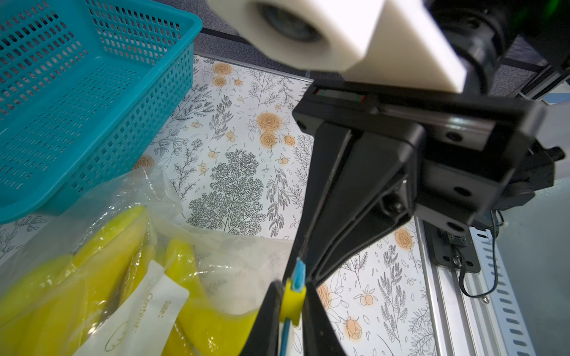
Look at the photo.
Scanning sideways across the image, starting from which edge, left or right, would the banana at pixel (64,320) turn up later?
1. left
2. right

2

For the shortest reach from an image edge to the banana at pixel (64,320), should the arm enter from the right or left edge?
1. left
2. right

1

